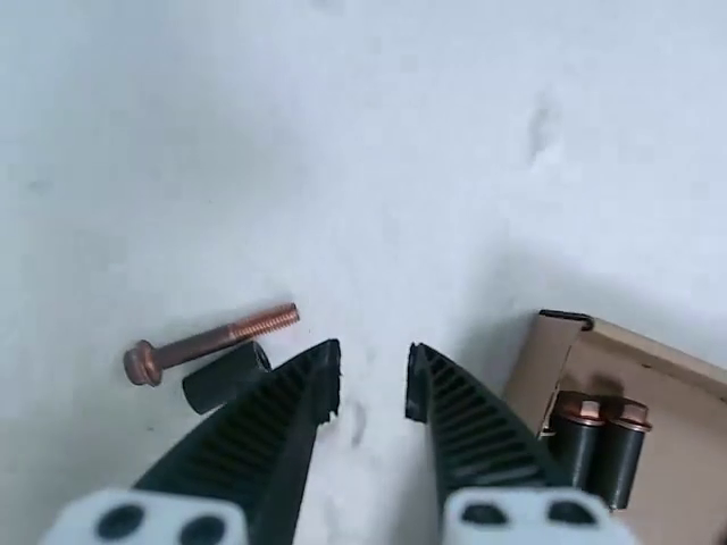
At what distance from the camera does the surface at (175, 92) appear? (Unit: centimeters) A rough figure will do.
21
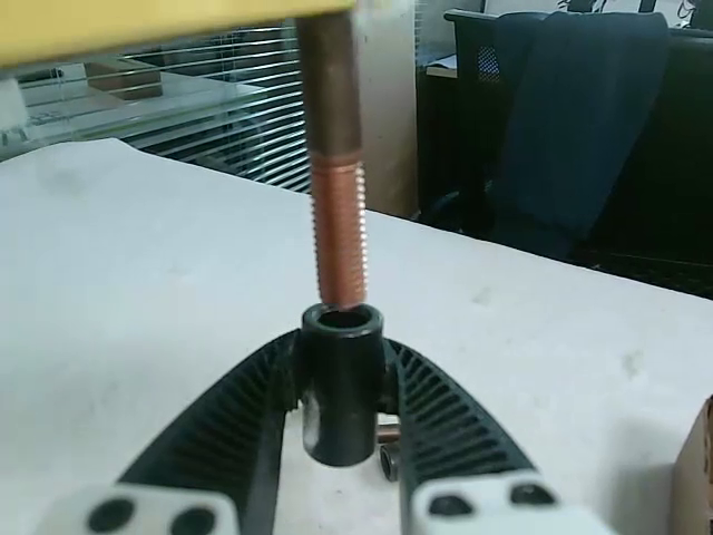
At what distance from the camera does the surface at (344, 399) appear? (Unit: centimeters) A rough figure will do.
12
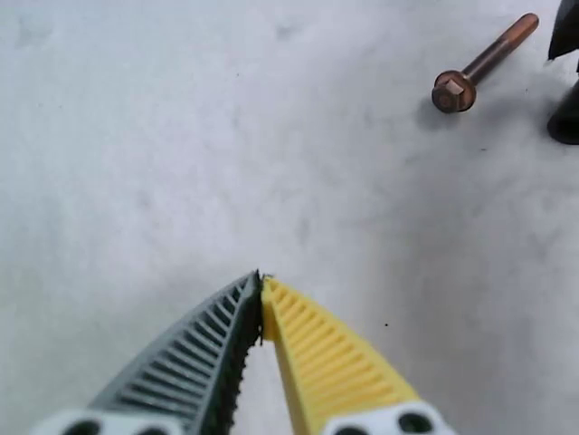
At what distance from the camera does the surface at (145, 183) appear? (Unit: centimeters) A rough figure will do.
19
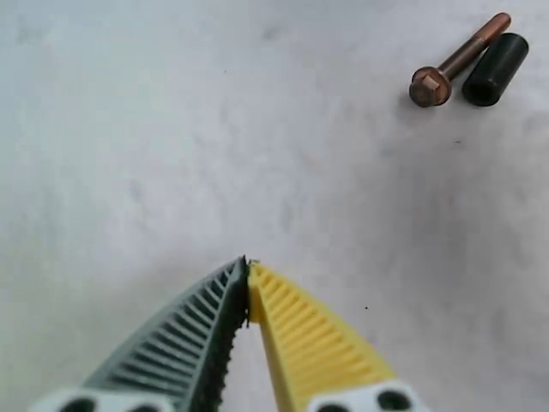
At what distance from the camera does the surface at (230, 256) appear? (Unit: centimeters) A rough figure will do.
17
